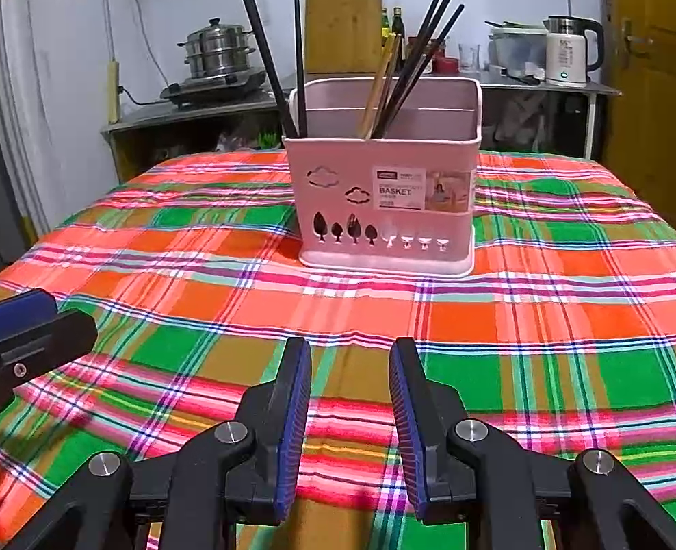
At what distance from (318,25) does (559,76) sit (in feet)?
3.10

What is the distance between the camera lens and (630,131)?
120.7 centimetres

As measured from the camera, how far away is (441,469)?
0.232ft

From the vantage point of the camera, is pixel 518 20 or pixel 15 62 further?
pixel 518 20

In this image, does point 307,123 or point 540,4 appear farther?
point 540,4

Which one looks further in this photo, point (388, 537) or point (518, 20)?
point (518, 20)

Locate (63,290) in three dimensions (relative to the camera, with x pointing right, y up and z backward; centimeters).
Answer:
(-25.6, -1.9, -33.4)

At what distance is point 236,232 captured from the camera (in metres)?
0.40

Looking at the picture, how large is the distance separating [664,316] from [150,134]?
5.596ft

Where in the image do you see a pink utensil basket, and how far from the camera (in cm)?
(384,210), 30.9 cm

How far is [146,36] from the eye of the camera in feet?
4.73

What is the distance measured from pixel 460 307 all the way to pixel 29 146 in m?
1.39

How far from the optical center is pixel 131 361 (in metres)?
0.26

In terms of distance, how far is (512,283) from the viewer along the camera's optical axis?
0.30m

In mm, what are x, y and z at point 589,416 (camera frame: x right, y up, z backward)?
(134, -79, -189)

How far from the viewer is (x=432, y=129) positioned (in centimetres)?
30.4

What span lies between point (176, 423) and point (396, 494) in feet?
0.42

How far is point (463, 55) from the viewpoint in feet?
4.74
